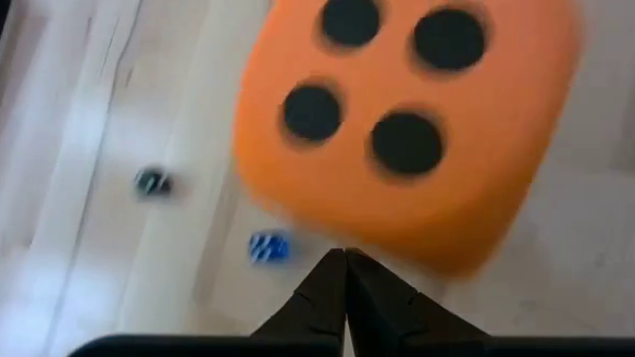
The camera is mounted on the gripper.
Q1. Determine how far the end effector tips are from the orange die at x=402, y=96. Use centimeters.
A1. Approximately 5.3 cm.

